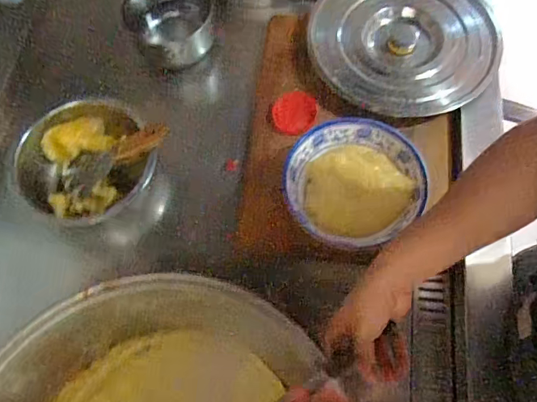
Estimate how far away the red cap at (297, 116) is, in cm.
70.1
